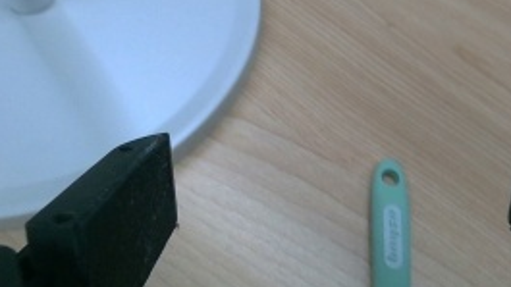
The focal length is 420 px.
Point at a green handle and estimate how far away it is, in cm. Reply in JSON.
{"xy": [388, 191], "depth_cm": 16.9}
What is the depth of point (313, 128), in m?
0.187
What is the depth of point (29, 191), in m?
0.154
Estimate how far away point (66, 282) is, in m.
0.064
